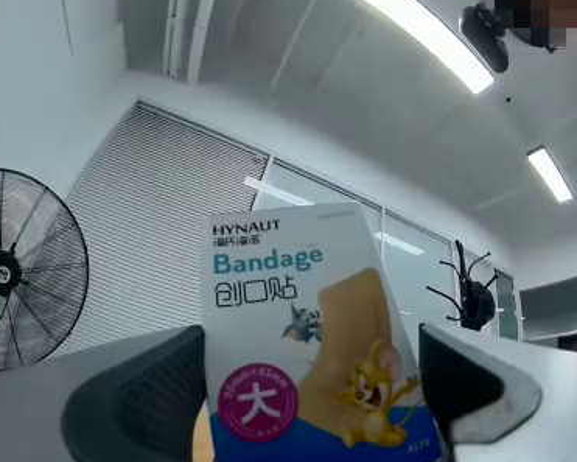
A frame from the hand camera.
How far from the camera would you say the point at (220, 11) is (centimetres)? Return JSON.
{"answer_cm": 146.8}
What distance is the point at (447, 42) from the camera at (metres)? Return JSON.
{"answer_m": 1.011}
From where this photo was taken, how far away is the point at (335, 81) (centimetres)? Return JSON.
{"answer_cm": 207.8}
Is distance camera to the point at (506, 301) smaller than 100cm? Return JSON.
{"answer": false}
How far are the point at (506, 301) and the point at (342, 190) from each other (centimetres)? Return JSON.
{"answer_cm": 310.7}
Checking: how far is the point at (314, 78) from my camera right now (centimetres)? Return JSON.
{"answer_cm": 210.1}
